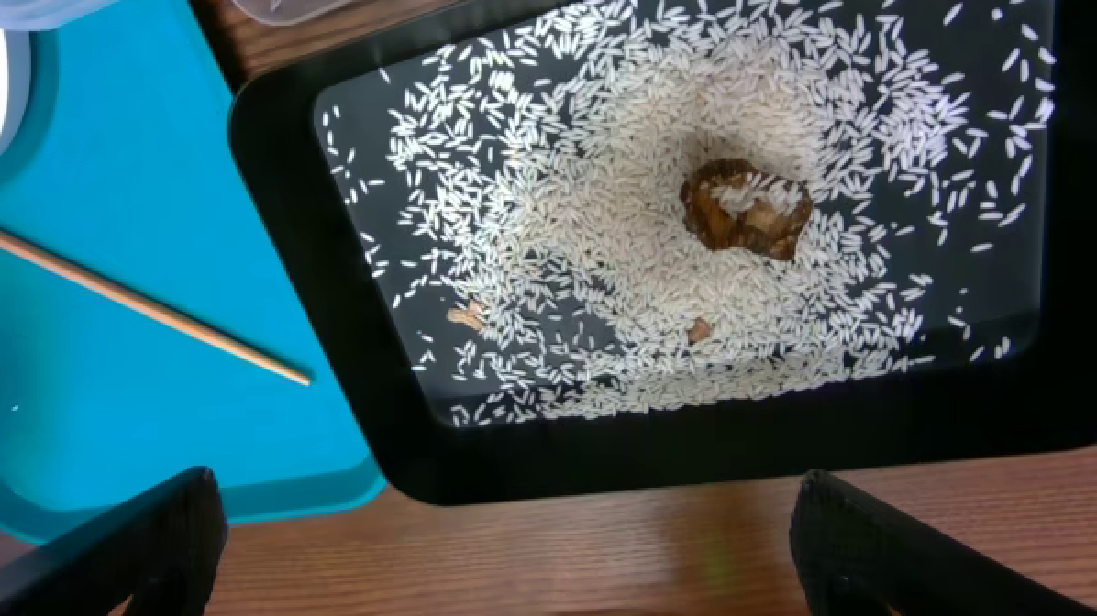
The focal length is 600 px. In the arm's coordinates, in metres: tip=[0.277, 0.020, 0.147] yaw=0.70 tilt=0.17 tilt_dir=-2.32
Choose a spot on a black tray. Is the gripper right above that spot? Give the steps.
Black tray: pixel (1013, 406)
Where the gripper would land: (571, 206)
Gap right in the image ≈ 0.166 m
Gap up in the image ≈ -0.062 m
Image right, in the arm's axes = (cos(yaw), sin(yaw)) = (cos(0.70), sin(0.70)) = (0.765, 0.644)
Image up, in the arm's axes = (-sin(yaw), cos(yaw)) = (-0.644, 0.765)
Move = gap right × image right + gap up × image up = 0.166 × (0.765, 0.644) + (-0.062) × (-0.644, 0.765) = (0.167, 0.059) m
New position = tip + move = (0.277, 0.020) + (0.167, 0.059) = (0.444, 0.079) m
Distance to move = √(0.167² + 0.059²) = 0.177 m
Lined up (within 0.02 m)? 0.177 ≥ 0.02, so no
